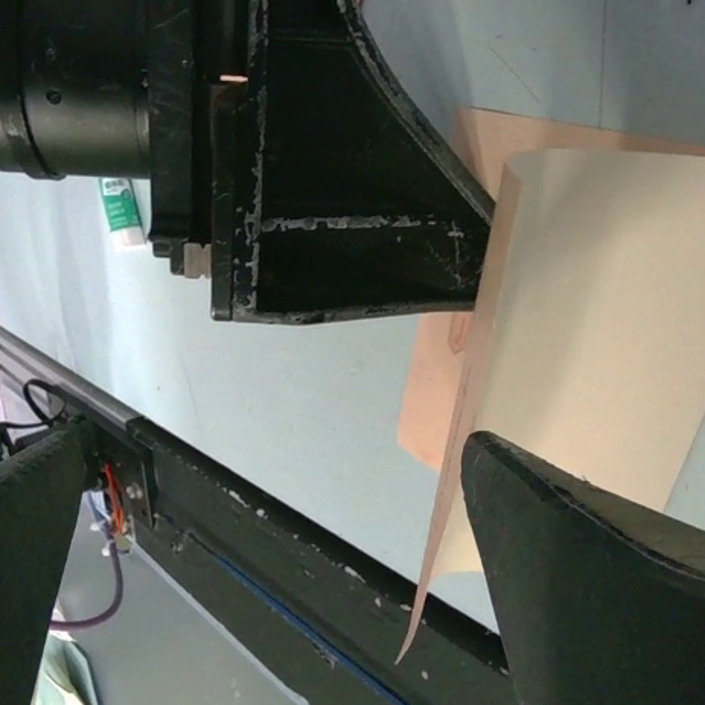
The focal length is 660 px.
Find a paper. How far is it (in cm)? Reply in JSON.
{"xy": [582, 265], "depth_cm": 15.0}
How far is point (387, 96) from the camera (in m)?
0.139
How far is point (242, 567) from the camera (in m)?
0.425
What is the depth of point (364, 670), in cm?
34.5
